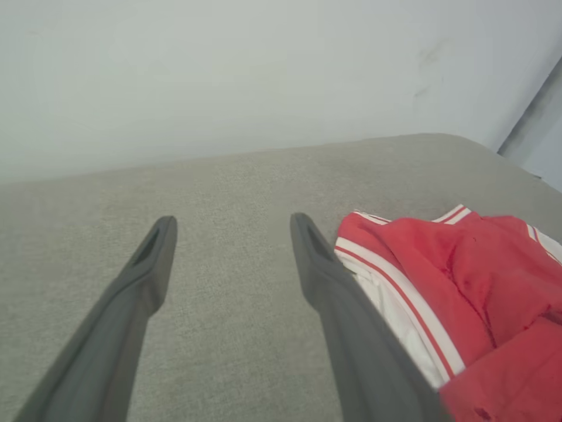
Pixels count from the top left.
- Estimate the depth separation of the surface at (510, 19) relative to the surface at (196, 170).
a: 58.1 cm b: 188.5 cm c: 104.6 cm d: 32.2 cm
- d
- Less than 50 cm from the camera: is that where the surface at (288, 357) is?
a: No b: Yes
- b
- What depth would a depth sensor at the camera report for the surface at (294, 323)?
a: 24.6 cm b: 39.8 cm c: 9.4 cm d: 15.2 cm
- a
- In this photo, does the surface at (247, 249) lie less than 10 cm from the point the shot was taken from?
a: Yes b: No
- b
